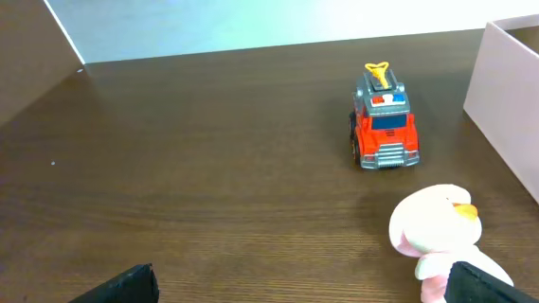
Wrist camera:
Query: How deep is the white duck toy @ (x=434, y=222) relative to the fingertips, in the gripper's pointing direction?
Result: 10.6 centimetres
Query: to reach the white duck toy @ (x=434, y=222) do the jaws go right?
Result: yes
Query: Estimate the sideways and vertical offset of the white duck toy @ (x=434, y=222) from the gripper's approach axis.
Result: 9.1 centimetres right and 5.4 centimetres down
